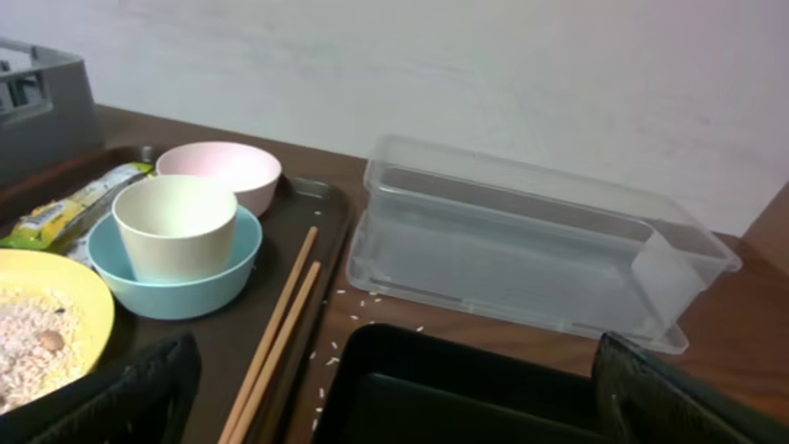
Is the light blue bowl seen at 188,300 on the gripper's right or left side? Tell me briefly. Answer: Going by the photo, left.
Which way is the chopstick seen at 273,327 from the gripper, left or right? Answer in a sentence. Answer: It's left for the chopstick seen at 273,327.
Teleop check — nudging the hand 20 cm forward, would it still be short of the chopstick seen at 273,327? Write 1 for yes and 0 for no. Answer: 0
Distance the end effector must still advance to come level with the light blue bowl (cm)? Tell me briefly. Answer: Approx. 16.0 cm.
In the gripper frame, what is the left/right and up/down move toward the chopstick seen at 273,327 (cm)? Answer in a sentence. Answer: Move the gripper 9.0 cm left and 12.7 cm down.
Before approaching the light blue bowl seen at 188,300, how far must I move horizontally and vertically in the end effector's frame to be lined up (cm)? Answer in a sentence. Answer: Shift 14.4 cm left and 9.7 cm down.
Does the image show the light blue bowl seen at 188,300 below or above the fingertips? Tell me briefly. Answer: In the image, the light blue bowl seen at 188,300 is above the fingertips.
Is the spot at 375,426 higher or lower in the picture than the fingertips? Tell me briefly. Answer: In the picture, the spot at 375,426 appears lower than the fingertips.
